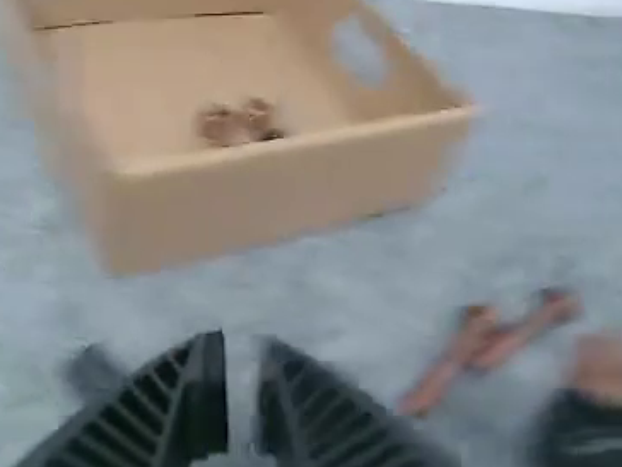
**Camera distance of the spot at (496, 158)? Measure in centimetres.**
48.2

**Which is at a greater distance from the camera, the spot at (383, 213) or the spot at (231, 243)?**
spot at (383, 213)

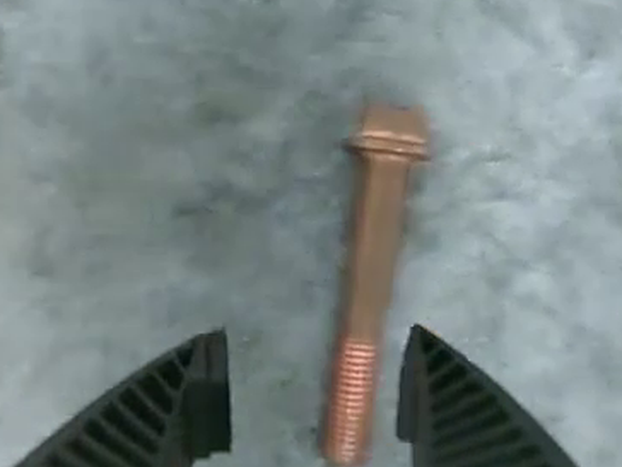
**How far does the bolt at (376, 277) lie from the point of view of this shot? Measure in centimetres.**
16.1

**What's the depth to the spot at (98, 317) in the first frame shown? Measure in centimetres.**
32.2

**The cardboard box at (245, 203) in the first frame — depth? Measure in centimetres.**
34.2

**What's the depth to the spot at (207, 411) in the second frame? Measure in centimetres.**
11.7

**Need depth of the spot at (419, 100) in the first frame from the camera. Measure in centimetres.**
42.1

